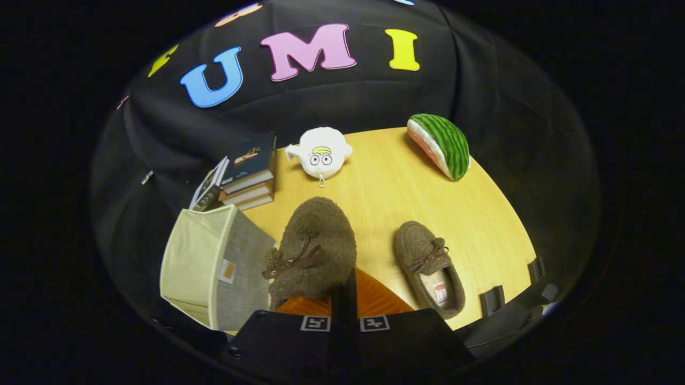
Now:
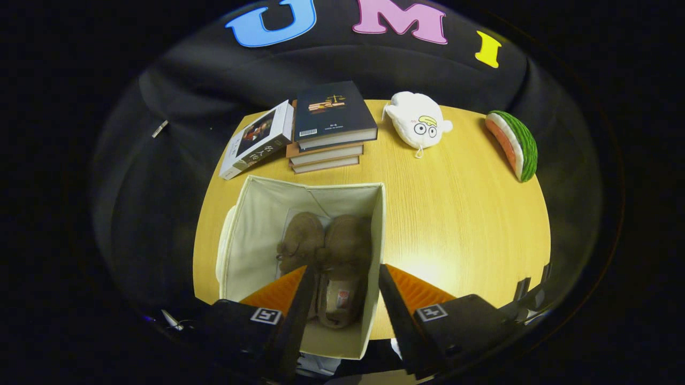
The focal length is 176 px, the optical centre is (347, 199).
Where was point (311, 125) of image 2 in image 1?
[231, 174]
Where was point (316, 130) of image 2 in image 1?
[231, 178]
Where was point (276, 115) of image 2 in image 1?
[217, 169]
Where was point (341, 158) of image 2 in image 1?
[257, 198]
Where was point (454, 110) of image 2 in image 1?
[377, 133]
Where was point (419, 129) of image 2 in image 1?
[314, 160]
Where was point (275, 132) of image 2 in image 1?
[212, 183]
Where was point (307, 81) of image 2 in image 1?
[247, 136]
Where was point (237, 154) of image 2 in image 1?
[195, 200]
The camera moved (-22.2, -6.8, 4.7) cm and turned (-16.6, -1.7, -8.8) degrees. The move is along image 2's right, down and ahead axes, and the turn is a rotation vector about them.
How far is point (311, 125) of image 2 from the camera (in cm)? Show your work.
Same point in image 1: (231, 174)
Lens distortion: too large to triangulate
Estimated depth ≈ 34.1 cm
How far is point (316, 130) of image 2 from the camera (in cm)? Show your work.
Same point in image 1: (231, 178)
Lens distortion: too large to triangulate
Estimated depth ≈ 33.2 cm
